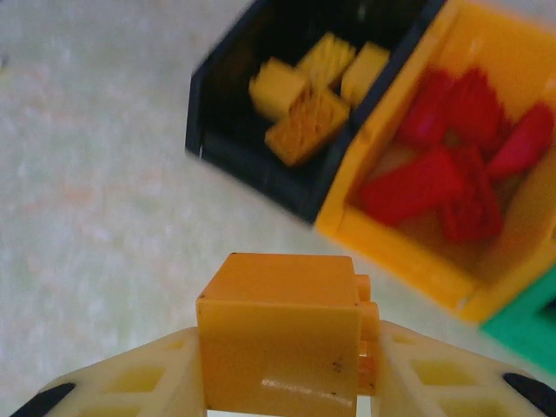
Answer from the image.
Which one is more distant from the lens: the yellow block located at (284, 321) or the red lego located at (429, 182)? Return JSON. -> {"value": "red lego"}
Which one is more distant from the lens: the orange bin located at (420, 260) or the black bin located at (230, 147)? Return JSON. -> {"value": "black bin"}
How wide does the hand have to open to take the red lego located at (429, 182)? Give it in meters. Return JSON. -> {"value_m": 0.034}
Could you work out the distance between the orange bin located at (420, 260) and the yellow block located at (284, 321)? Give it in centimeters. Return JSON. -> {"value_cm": 16.4}
